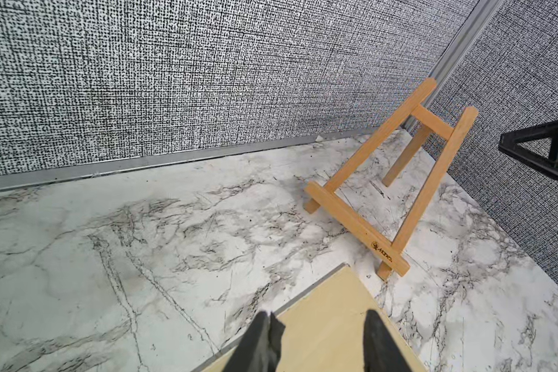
Estimate how far the easel near <386, 249> sits to the left or right of the gripper tips.
=> right by 111 millimetres
Please estimate how far the easel near <386, 249> lies ahead of the gripper tips along its pointing axis.
=> 253 millimetres
